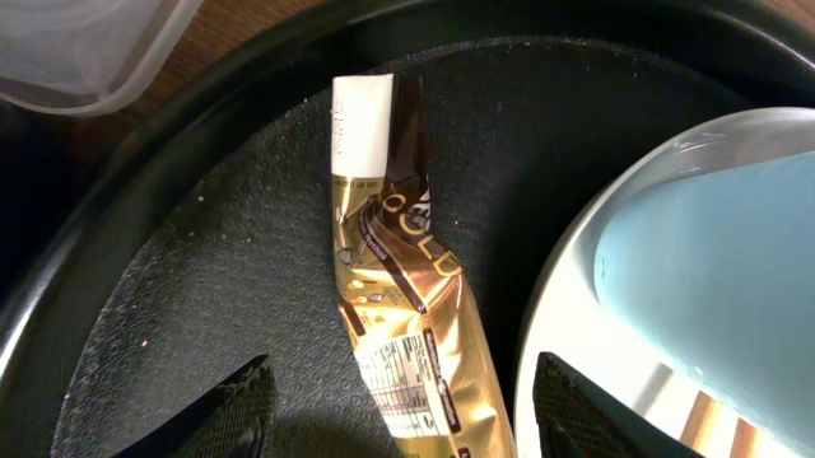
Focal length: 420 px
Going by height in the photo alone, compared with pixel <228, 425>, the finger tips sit higher.
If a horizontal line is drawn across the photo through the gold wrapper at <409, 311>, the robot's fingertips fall below it.
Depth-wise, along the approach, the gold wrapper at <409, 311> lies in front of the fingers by 26 mm.
